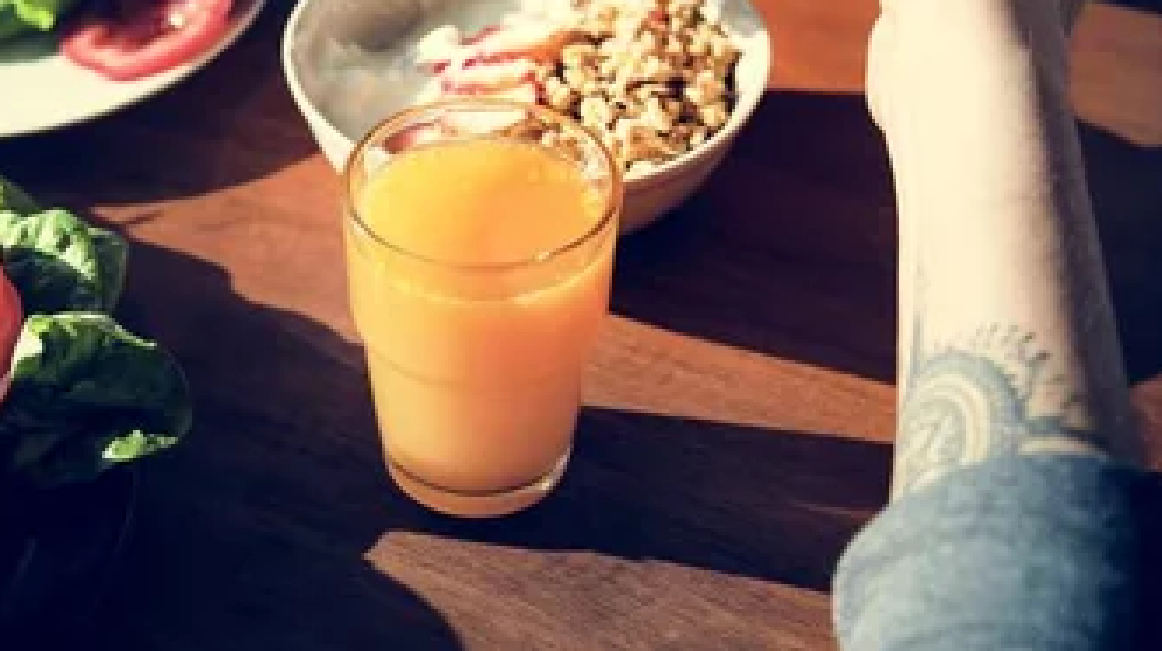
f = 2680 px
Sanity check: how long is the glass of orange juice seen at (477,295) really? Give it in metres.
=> 0.104 m.
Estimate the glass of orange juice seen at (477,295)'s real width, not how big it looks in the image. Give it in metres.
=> Somewhere near 0.064 m.
